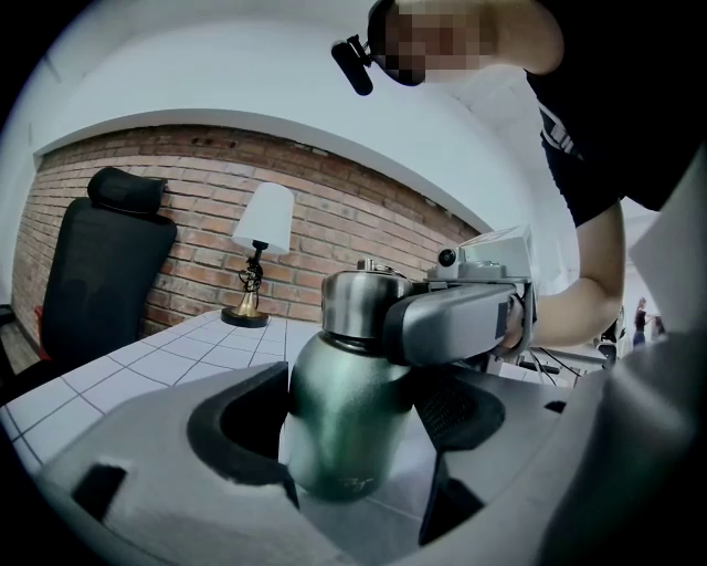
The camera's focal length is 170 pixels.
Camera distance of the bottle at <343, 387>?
Estimated at 3.0 inches.
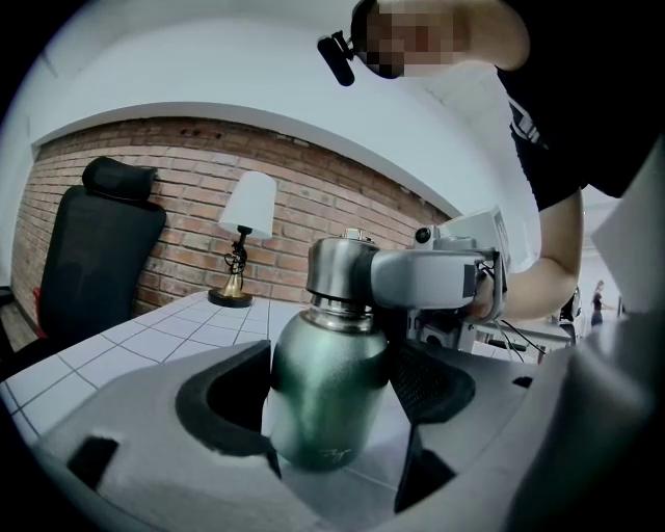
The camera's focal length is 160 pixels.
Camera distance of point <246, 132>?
Estimated at 20.6 inches.
